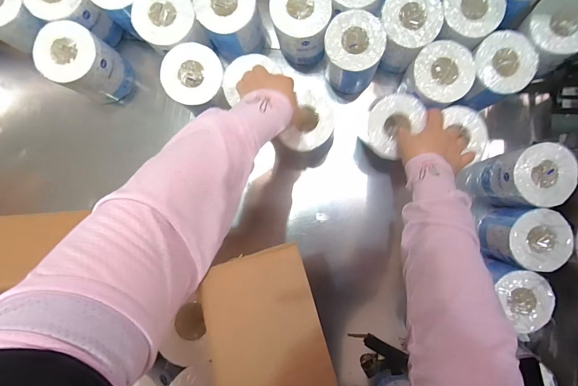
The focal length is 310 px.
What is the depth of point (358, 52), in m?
0.503
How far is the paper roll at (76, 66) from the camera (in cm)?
56.2
